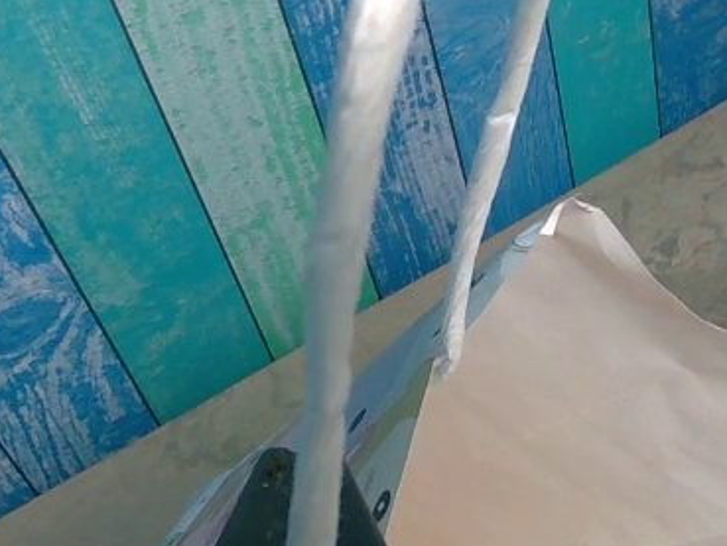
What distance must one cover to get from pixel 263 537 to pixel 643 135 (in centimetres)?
65.1

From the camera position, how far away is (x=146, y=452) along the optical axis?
1.701ft

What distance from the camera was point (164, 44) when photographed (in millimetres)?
440

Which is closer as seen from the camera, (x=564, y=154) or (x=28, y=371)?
(x=28, y=371)

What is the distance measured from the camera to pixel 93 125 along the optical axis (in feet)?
1.447

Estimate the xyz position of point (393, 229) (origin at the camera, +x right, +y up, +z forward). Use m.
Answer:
(0.021, 0.033, 0.580)

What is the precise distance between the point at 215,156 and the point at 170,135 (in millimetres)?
34

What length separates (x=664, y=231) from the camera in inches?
21.98

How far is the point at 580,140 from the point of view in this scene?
629mm

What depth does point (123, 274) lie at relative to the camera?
49.3 centimetres

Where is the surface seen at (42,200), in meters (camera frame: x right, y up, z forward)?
(-0.193, 0.044, 0.446)

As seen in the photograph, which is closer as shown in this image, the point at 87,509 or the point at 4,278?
the point at 4,278

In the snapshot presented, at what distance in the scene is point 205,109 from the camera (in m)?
0.471

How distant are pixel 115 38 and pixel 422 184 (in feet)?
0.815

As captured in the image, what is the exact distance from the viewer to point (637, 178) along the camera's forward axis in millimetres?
613

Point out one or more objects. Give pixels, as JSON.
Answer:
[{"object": "white cord handle", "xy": [351, 136]}]

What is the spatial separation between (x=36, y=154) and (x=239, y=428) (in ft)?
0.720

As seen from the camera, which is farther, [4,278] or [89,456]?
[89,456]
